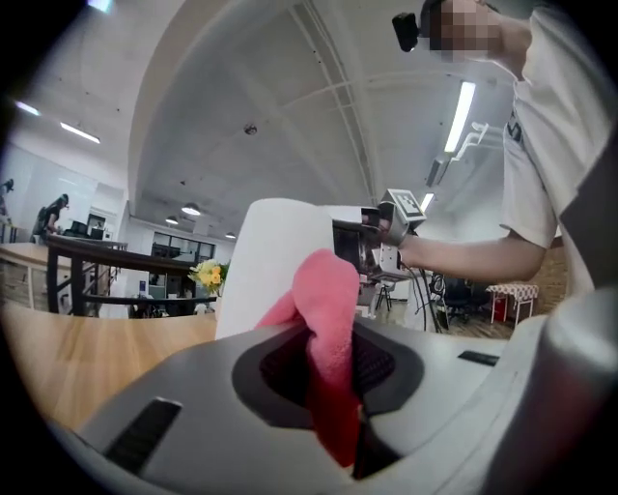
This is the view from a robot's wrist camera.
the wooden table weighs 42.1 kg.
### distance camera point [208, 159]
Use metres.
2.85

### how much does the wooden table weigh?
42.1 kg

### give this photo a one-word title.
gripping

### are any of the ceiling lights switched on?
yes, several are on

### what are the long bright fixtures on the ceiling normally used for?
they're used to light up the room.

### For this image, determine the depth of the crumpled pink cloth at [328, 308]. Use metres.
0.08

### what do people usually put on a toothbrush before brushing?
toothpaste

